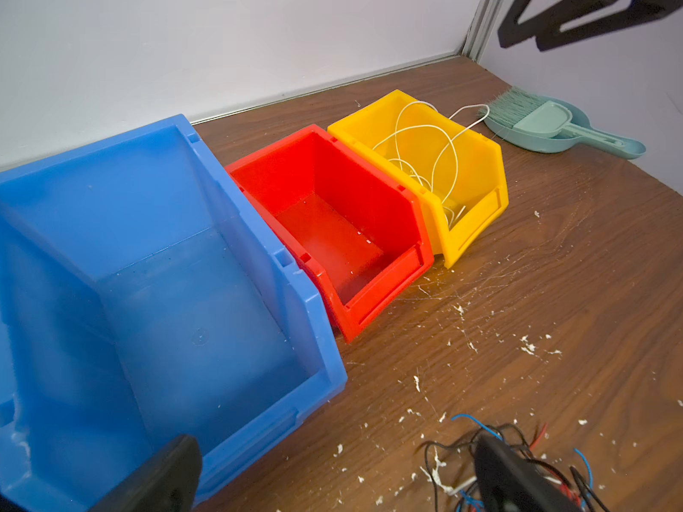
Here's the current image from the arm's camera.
Input: Can you tell how far pixel 443,306 is from the camera? Measure in centimetres.
Output: 29.5 cm
Input: Pixel 479,167 vs pixel 523,116, which is nearer the lens?
Output: pixel 479,167
Input: I wonder if pixel 83,125 is further away from the camera than pixel 620,93.
Output: no
Input: What distance separates pixel 121,101 from the camera? Measure in centimetres.
Output: 41.3 cm
Input: How far from the camera would you say pixel 97,42 is? Measure in centimetres.
Output: 36.3 cm
Input: Estimate how far pixel 620,93 lies from pixel 121,101 in the physical scene. Measure in centimetres.
Output: 74.3 cm
